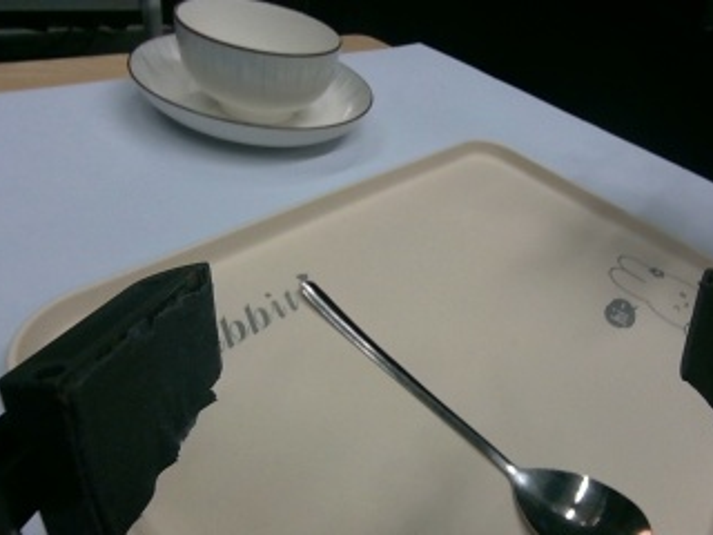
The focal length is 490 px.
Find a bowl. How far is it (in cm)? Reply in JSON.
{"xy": [252, 61], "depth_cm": 30.8}
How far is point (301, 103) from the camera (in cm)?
35.3
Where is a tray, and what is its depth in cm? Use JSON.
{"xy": [522, 293], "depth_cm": 29.5}
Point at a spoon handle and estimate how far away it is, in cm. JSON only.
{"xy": [317, 299], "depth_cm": 25.0}
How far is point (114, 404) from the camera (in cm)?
6.1
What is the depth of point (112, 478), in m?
0.061
